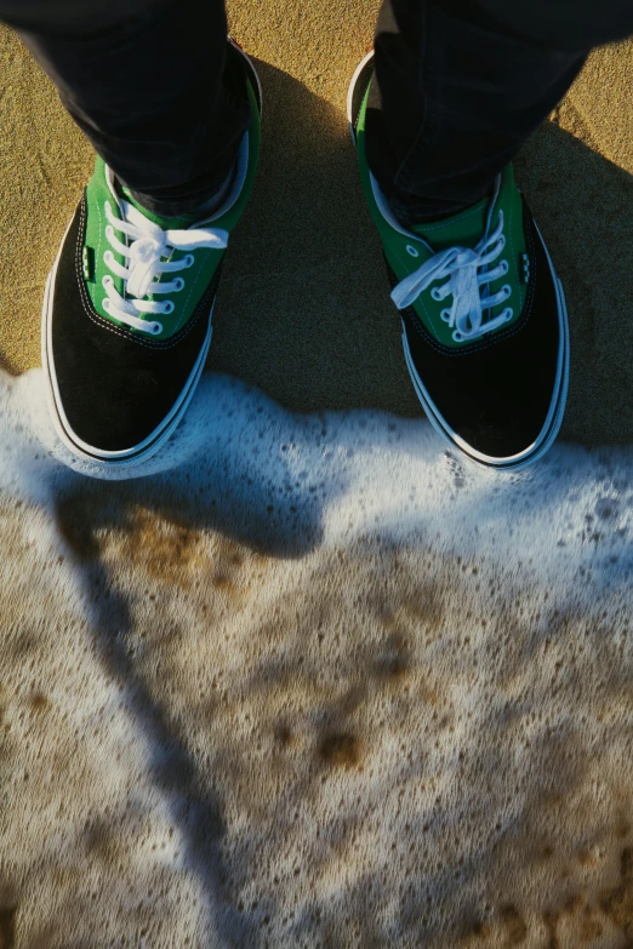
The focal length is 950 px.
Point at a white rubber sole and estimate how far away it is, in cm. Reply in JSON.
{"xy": [180, 404], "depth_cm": 65.1}
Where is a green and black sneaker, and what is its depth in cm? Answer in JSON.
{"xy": [137, 310], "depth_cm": 61.7}
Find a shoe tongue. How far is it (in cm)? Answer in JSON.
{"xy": [456, 228], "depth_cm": 59.3}
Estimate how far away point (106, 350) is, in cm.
62.6
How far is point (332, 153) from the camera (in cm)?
67.8
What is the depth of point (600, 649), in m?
0.708
